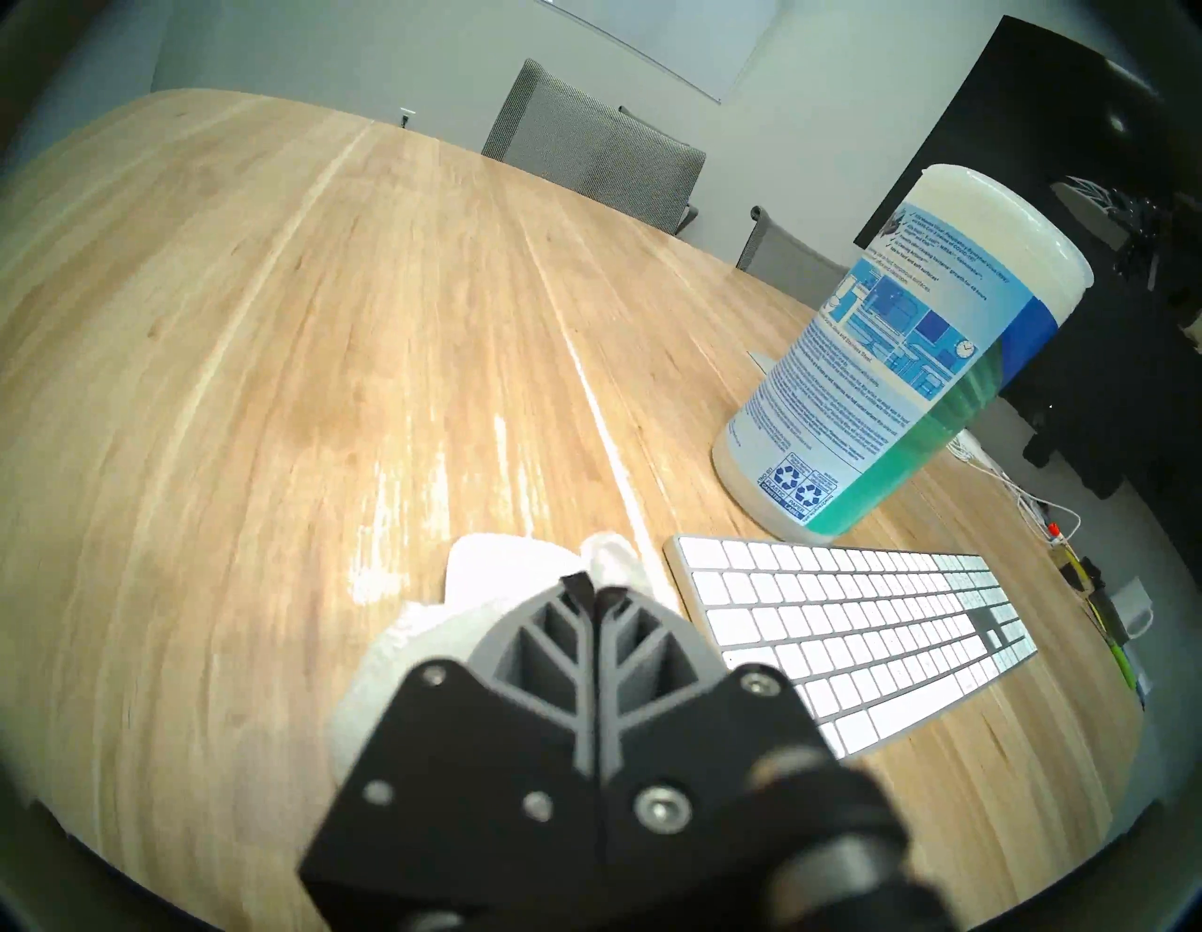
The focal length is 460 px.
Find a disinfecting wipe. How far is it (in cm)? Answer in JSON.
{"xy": [966, 283], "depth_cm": 17.9}
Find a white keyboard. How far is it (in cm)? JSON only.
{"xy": [882, 639], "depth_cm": 24.2}
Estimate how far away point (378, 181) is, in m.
0.408
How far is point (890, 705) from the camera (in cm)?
20.8
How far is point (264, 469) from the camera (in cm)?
15.4
